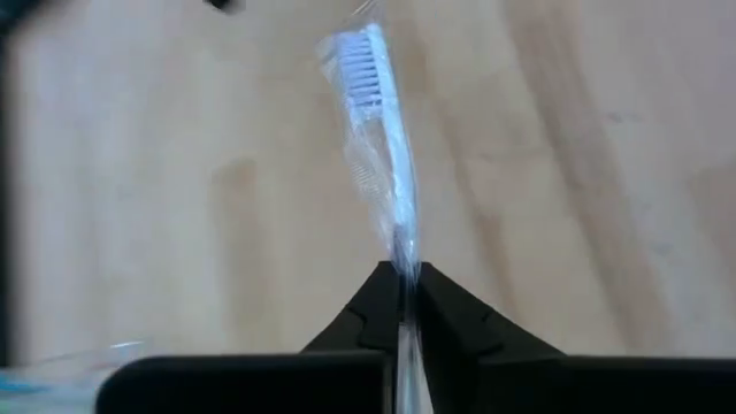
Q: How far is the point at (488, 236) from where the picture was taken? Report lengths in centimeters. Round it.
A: Looks like 19 centimeters.
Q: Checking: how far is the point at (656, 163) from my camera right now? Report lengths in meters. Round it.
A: 0.17 meters from the camera.
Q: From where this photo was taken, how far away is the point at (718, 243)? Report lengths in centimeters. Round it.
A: About 16 centimeters.
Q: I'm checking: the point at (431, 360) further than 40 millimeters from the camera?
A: Yep.
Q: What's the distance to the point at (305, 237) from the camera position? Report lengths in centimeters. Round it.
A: The point at (305, 237) sits about 24 centimeters away.
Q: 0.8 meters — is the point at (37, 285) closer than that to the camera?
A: Yep.
